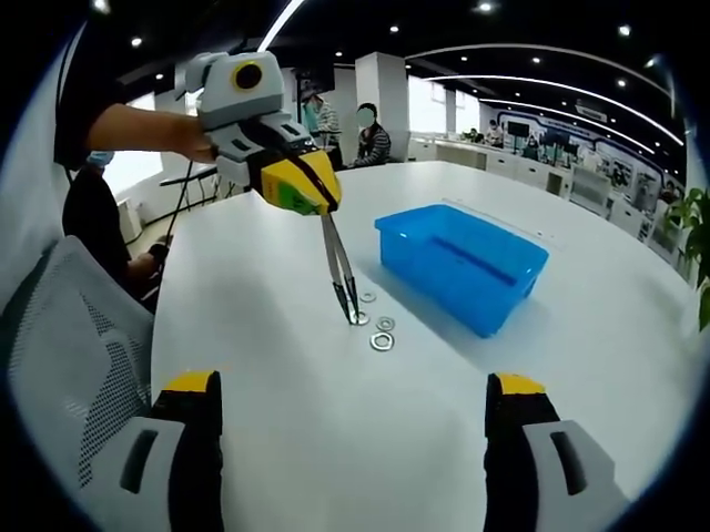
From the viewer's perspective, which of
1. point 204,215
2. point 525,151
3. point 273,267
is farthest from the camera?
point 525,151

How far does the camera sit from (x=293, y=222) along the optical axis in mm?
404

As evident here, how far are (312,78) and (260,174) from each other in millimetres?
1991

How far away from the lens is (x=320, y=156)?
5.84 inches

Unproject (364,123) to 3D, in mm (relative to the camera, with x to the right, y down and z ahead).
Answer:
(76, -1398, 1897)

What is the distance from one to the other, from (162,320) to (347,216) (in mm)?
335

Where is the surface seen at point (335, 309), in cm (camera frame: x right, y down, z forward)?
(-1.9, 3.6, 21.5)

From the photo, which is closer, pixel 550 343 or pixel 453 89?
pixel 550 343

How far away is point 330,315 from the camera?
0.688 feet

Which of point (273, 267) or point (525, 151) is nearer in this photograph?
point (273, 267)

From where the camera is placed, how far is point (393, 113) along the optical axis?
361.0 cm

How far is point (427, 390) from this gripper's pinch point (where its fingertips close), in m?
0.052

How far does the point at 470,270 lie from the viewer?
0.828ft

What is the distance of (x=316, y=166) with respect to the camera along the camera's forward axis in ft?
0.466

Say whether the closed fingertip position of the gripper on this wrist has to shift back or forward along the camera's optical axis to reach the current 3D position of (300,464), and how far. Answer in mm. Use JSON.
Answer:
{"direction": "back", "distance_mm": 26}

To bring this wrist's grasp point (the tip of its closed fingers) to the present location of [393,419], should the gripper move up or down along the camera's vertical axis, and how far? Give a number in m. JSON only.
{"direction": "down", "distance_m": 0.033}

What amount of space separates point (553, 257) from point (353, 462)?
38.3 cm

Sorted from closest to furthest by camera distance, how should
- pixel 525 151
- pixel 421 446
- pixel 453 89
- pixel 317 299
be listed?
pixel 421 446
pixel 317 299
pixel 525 151
pixel 453 89

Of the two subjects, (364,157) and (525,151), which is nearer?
(364,157)

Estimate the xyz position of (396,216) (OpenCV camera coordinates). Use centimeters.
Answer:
(4.7, -6.4, 26.6)

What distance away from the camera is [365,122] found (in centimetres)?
189.1

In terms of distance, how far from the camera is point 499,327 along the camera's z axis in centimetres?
16.6

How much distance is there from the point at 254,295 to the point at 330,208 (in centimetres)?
14.9

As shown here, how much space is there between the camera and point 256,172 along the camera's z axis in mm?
133

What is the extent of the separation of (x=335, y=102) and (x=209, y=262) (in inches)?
192.47

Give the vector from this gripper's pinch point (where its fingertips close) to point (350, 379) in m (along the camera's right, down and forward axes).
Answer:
(-0.009, 0.015, 0.028)

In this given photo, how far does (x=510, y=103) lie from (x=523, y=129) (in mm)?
1806
